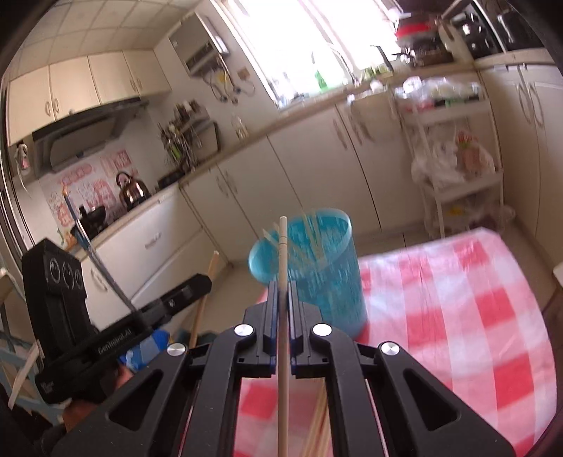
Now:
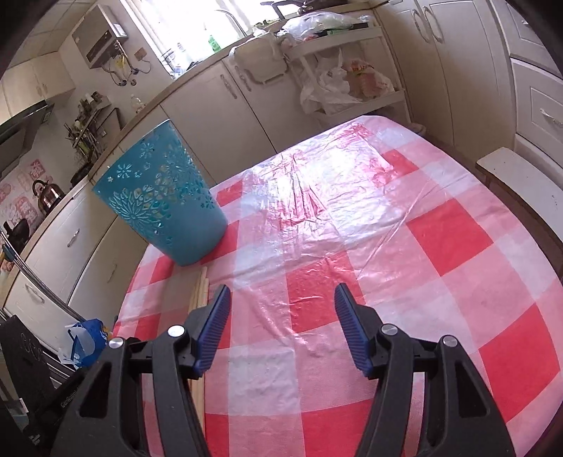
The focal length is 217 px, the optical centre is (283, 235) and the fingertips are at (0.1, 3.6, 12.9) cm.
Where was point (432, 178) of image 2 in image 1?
[521, 327]
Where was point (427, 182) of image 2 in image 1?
[516, 331]
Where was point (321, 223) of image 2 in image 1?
[440, 351]
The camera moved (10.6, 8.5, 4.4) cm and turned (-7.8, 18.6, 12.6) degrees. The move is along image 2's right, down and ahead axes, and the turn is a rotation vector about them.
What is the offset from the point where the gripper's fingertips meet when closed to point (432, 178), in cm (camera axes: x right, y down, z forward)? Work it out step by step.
In image 1: (521, 327)
Lens distortion: too large to triangulate
Depth ≈ 17.0 cm
Right of the camera ≈ 14.7 cm
Down from the camera ≈ -5.6 cm
From the fingertips = (right, down, depth) − fingertips = (14.7, -5.6, 17.0) − (0.1, 3.6, 12.9) = (14.6, -9.2, 4.1) cm
Between the fingers? no
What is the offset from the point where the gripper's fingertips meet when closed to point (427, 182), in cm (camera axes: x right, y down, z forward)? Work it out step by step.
In image 1: (516, 331)
Lens distortion: too large to triangulate
Depth ≈ 17.0 cm
Right of the camera ≈ 13.8 cm
Down from the camera ≈ -5.1 cm
From the fingertips = (right, down, depth) − fingertips = (13.8, -5.1, 17.0) − (0.1, 3.6, 12.9) = (13.7, -8.7, 4.1) cm
Between the fingers? no
